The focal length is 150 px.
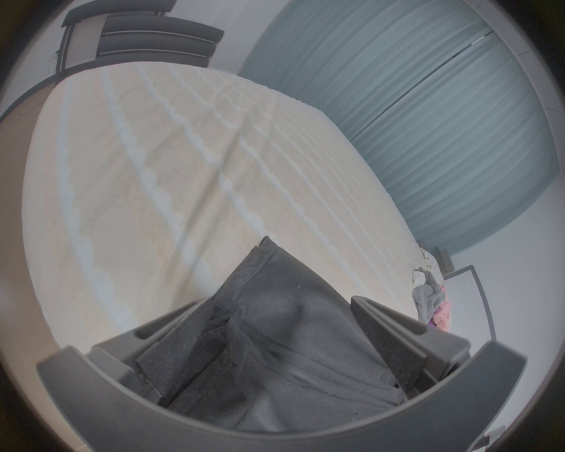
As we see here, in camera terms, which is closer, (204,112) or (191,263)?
(191,263)

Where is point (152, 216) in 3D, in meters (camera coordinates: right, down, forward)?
(-0.104, -0.008, 0.099)

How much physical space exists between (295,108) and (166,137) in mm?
605

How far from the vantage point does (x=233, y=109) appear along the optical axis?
23.7 centimetres

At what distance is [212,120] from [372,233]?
42.7cm

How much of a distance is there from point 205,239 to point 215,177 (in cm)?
7.0

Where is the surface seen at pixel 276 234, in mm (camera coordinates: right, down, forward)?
(-6, 9, 172)

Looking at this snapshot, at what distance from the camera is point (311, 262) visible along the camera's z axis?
0.186 meters

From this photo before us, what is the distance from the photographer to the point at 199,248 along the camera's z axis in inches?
4.53

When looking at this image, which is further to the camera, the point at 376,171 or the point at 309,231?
the point at 376,171

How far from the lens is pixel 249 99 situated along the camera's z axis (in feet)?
1.023

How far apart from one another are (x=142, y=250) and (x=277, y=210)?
0.476ft

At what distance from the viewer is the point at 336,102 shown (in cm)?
113.8

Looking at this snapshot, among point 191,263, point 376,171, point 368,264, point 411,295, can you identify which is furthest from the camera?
point 376,171

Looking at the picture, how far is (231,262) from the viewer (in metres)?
0.127

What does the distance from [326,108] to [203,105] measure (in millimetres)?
1488

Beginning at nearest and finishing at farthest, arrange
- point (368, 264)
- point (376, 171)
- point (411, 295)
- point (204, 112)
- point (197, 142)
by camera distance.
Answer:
point (197, 142) < point (204, 112) < point (368, 264) < point (411, 295) < point (376, 171)

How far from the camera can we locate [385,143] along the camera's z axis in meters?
1.110

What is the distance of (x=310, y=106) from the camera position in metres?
0.854

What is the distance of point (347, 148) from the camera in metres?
0.773

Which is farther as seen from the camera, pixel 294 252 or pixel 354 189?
pixel 354 189

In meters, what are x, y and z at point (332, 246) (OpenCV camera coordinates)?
(0.078, 0.032, 0.229)

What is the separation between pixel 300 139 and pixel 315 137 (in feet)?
0.467
